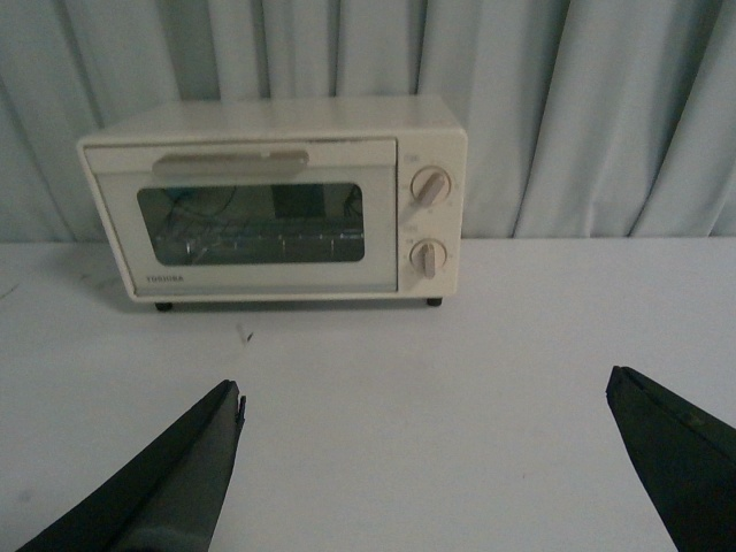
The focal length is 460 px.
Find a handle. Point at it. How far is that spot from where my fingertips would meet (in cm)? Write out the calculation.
Where the fingertips would meet: pixel (404, 384), depth ≈ 10.0 cm
Handle: pixel (277, 161), depth ≈ 42.7 cm
Ahead = object depth − fingertip depth = 42.7 − 10.0 = 32.7 cm
Right of the fingertips ≈ -9.3 cm
Down from the fingertips ≈ -13.4 cm
Distance = √(ahead² + right² + down²) = √(32.7² + (-9.3)² + (-13.4)²) = 36.5 cm
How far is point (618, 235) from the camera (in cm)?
65.1
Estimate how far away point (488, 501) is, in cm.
34.5
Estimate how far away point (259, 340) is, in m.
0.497
